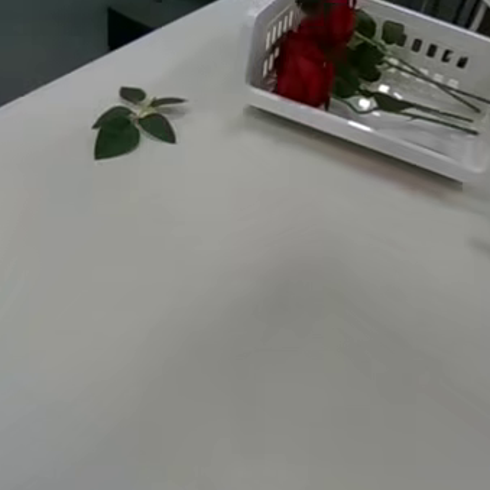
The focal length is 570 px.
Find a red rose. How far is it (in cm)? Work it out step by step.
Position in the image: (301, 70)
Edges: (276, 62), (333, 76)
Apparent span = √((333 - 276)² + (76 - 62)²) = 59 px
Real span ≈ 8.5 cm
Distance from the camera = focal length · real span / apparent span = 570 · 8.5 / 59 = 82.1 cm
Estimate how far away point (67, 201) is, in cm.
56.6
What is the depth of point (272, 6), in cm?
74.7
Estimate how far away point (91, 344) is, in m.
0.457
